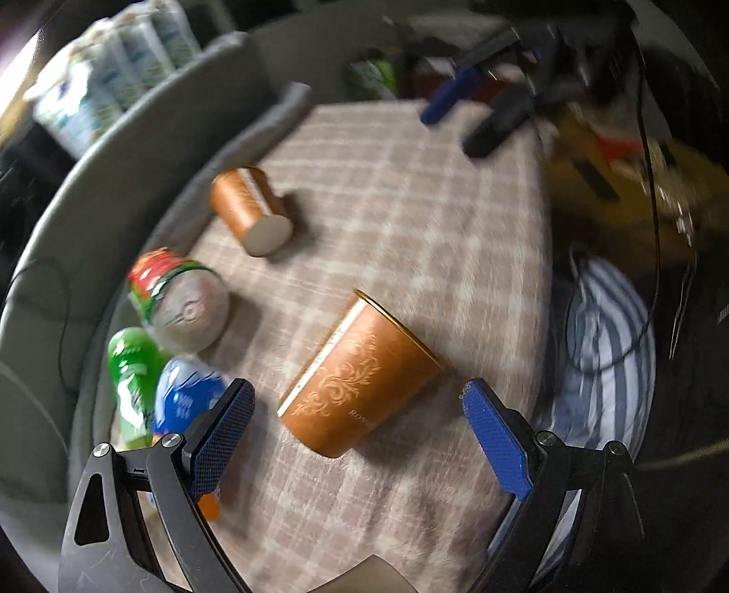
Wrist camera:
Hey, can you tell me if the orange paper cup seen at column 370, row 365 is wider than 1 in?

yep

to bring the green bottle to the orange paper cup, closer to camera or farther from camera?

closer

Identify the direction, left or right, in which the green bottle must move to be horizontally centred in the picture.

right

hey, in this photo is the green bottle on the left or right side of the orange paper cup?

left

